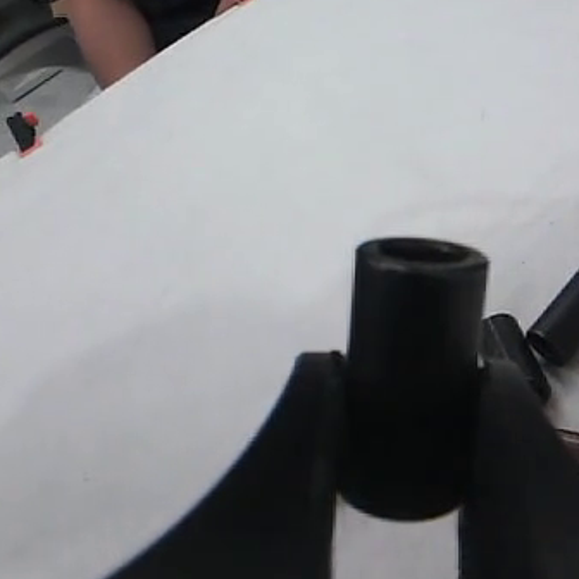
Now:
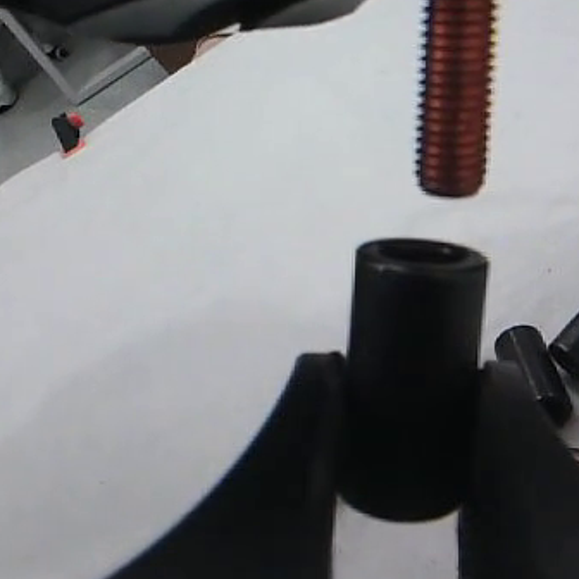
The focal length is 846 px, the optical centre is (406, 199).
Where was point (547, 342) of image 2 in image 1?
[524, 329]
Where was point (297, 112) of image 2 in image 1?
[263, 110]
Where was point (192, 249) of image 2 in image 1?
[163, 246]
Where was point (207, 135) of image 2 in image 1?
[172, 133]
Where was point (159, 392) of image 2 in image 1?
[138, 388]
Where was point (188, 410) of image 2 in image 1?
[169, 405]
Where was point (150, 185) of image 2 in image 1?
[115, 183]
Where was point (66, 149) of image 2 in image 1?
[22, 148]
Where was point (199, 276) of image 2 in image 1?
[172, 273]
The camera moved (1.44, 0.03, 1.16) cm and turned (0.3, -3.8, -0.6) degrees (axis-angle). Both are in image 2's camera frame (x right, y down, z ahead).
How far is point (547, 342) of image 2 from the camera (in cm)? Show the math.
In image 1: (524, 329)
Lens distortion: small
With the camera's turn undone = (524, 329) rotated by (-0.3, 3.8, 0.6) degrees = (581, 337)
Disparity in x = 581 - 547 = 34 px
Pixels from centre = 581 - 406 = 175 px
Depth = (focal length × move right - pixels from centre × move ahead) / disparity = (846 × 1.44 - 175 × 1.16) / 34 = (1218.24 - 203) / 34 = 1015.24 / 34 = 29.9 cm
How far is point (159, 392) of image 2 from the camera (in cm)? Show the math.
In image 1: (138, 388)
Lens distortion: small
With the camera's turn undone = (138, 388) rotated by (-0.3, 3.8, 0.6) degrees = (196, 387)
Disparity in x = 196 - 159 = 37 px
Pixels from centre = 196 - 406 = -210 px
Depth = (focal length × move right - pixels from centre × move ahead) / disparity = (846 × 1.44 - (-210) × 1.16) / 37 = (1218.24 - (-243.6)) / 37 = 1461.84 / 37 = 39.5 cm
